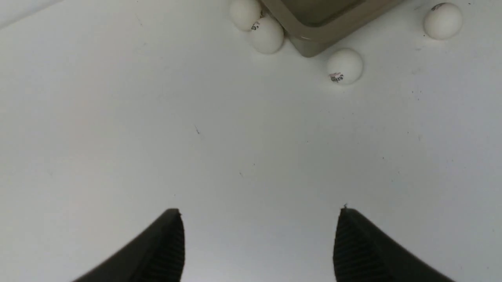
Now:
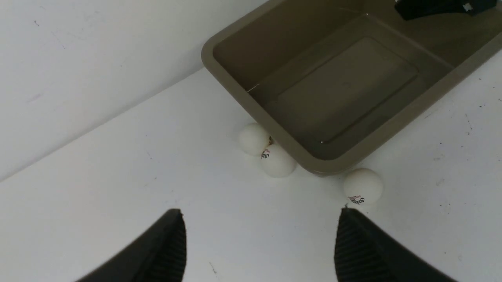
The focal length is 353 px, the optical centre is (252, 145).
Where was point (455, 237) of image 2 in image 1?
[419, 119]
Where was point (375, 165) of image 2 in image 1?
[359, 50]
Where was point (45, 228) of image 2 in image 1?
[35, 80]
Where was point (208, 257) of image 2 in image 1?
[193, 119]
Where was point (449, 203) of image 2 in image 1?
[420, 90]
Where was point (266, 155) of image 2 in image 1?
[256, 27]
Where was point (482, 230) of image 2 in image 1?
[444, 115]
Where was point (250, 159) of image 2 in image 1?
[240, 34]
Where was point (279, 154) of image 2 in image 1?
[268, 28]
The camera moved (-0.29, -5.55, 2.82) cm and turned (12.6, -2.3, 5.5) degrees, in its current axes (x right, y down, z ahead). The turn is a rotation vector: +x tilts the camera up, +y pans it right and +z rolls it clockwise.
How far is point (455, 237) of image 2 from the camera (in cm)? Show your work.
In image 1: (419, 119)
Lens distortion: small
Without the rotation = (419, 119) rotated by (-12.6, 2.3, -5.5) degrees = (438, 180)
Shift in y = 180 - 237 = -57 px
Pixels from centre = 180 - 145 = 35 px
Depth = (focal length · move down - pixels from centre · move ahead) / shift = (353 · (-5.55) - 35 · 2.82) / (-57) = (-1959.15 - 98.7) / (-57) = -2057.85 / (-57) = 36.1 cm
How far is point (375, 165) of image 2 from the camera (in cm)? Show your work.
In image 1: (359, 50)
Lens distortion: small
Without the rotation = (359, 50) rotated by (-12.6, 2.3, -5.5) degrees = (365, 119)
Shift in y = 119 - 165 = -46 px
Pixels from centre = 119 - 145 = -26 px
Depth = (focal length · move down - pixels from centre · move ahead) / shift = (353 · (-5.55) - (-26) · 2.82) / (-46) = (-1959.15 - (-73.32)) / (-46) = -1885.83 / (-46) = 41.0 cm
